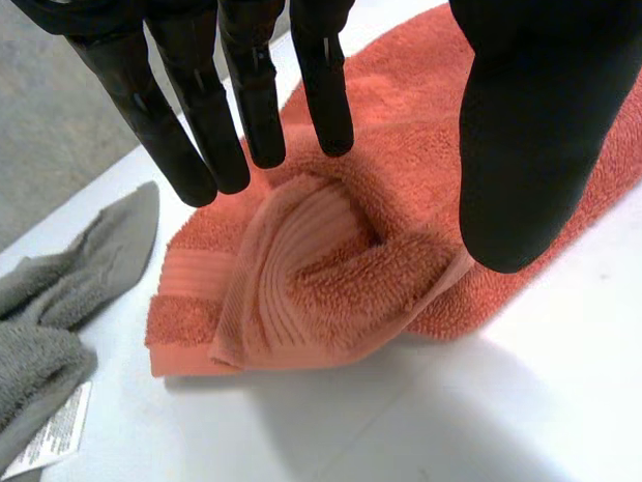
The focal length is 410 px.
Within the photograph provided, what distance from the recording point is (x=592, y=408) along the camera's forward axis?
136 mm

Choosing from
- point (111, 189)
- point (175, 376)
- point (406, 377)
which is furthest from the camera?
point (111, 189)

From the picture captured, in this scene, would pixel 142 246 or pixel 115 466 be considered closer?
pixel 115 466

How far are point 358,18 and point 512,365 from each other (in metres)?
0.507

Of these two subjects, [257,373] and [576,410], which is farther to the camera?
[257,373]

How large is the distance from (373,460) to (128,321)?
0.196 meters

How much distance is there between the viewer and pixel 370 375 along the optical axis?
0.577 feet

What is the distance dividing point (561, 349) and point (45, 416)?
0.269 m

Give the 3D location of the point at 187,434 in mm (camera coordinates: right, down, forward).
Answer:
(-65, 94, 196)

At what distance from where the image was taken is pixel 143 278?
0.992 feet

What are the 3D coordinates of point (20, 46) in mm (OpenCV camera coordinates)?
(-352, -228, 470)

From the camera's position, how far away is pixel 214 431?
0.627ft

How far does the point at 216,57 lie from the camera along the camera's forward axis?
58.8 cm

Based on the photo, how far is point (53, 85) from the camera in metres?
0.500

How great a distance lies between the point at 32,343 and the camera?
23.8 centimetres

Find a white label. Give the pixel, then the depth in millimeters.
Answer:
(49, 442), 224 millimeters

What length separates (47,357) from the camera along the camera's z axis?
0.234 meters

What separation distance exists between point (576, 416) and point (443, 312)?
0.056 metres
